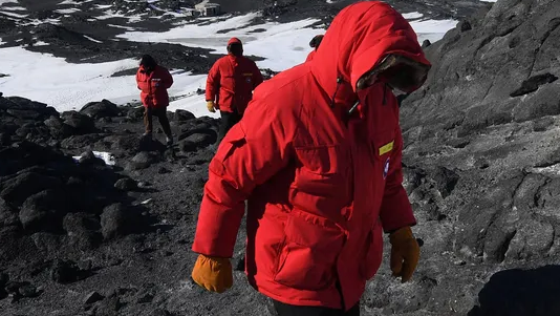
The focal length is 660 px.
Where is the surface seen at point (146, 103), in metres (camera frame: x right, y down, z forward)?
(-2.12, -0.86, 10.21)

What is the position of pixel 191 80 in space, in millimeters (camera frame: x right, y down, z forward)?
(-2690, -2345, 19602)

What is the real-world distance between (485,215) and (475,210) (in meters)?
0.28

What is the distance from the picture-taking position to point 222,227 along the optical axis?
2690mm

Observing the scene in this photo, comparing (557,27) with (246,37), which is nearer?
(557,27)

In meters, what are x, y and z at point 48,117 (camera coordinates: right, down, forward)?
(-4.20, -0.74, 11.56)

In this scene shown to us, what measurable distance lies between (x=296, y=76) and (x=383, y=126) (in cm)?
40

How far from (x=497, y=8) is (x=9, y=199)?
730cm

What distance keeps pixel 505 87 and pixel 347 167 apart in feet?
20.7

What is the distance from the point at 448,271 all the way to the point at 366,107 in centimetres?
260

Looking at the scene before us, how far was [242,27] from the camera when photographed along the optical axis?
1389 inches

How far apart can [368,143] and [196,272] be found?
2.95 feet

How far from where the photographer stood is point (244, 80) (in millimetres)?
8077

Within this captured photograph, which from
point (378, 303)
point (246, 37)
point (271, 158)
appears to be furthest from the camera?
point (246, 37)

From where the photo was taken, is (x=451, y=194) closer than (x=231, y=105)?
Yes

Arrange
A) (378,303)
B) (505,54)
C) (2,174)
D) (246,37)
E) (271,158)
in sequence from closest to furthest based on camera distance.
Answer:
(271,158) → (378,303) → (2,174) → (505,54) → (246,37)

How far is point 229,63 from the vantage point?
803 centimetres

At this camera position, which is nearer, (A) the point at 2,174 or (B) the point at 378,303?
(B) the point at 378,303

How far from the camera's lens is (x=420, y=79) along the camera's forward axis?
2430 millimetres

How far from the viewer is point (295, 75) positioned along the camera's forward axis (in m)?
2.61

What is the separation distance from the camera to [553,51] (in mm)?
8327

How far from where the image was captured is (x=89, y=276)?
5922 mm

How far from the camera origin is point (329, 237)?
2602 mm
